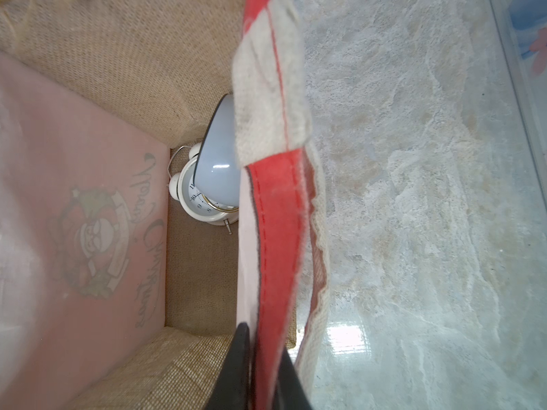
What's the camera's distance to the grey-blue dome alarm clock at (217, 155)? Relative to the camera, the grey-blue dome alarm clock at (217, 155) sits at a depth of 7.0 in.
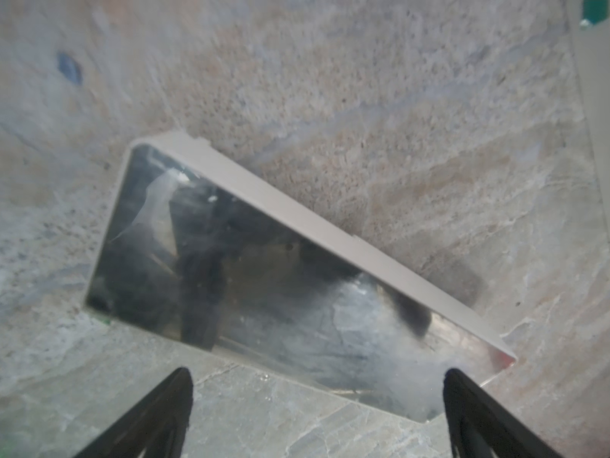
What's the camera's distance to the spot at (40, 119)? Relative to the camera, the spot at (40, 119) sits at a depth of 3.1 in.
